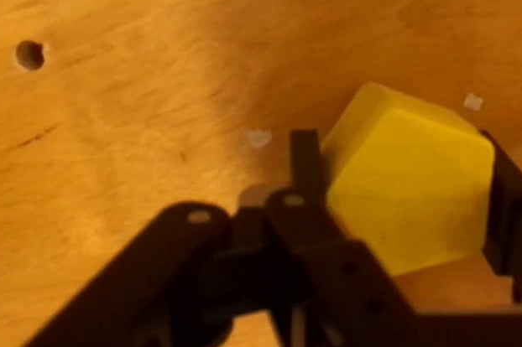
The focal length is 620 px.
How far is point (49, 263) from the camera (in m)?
0.198
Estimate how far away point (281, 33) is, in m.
0.171
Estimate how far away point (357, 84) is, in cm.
17.0
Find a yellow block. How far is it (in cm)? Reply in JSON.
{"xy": [415, 188], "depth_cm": 14.3}
